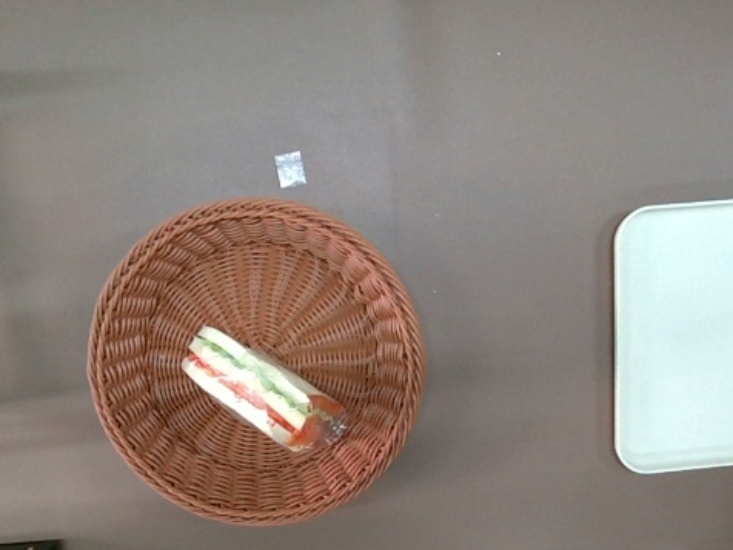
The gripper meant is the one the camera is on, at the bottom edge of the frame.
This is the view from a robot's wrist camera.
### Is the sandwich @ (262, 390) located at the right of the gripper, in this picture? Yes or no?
no

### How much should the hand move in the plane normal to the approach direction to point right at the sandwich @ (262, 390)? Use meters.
0.045 left / 0.028 down

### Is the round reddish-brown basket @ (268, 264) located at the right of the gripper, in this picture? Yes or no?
no

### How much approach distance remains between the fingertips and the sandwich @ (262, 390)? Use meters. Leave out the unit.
0.322

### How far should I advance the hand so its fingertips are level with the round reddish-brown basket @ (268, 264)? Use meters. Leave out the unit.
0.406

